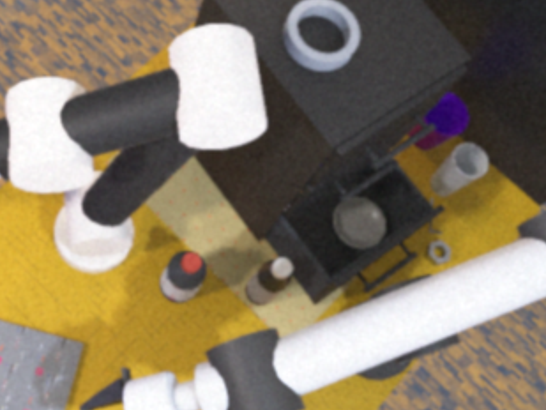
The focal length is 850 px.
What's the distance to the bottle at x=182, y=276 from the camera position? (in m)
1.34
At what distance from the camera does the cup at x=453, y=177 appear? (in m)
1.57
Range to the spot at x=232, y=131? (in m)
0.99
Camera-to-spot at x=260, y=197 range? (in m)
1.41
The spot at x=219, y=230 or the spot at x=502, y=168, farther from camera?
spot at x=502, y=168
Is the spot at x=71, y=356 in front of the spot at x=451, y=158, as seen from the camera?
yes
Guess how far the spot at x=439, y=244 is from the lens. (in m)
1.59
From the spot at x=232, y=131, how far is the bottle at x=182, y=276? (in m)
0.42
